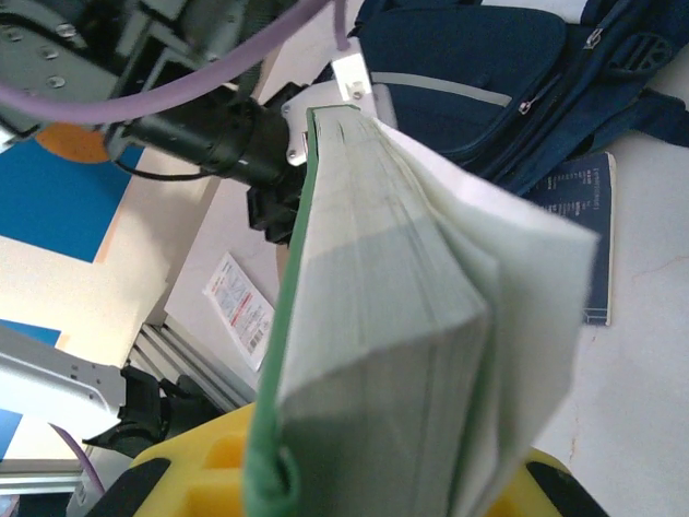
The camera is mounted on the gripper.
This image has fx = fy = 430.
[request] what is distance between the spot at pixel (x=678, y=348) and the spot at pixel (x=35, y=398)
(Unit: inches) Use a full sentence.
[reply] The vector from the spot at pixel (x=678, y=348) to the spot at pixel (x=35, y=398) has a length of 20.1 in.
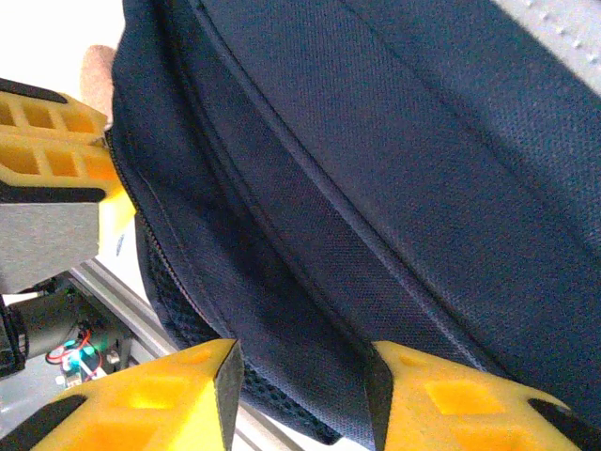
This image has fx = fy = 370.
[request] what is distance between the spot at pixel (x=112, y=182) and the spot at pixel (x=41, y=329)
(Unit: inches) Use a full sentence.
[reply] The vector from the spot at pixel (x=112, y=182) to the spot at pixel (x=41, y=329) has a length of 13.5 in.
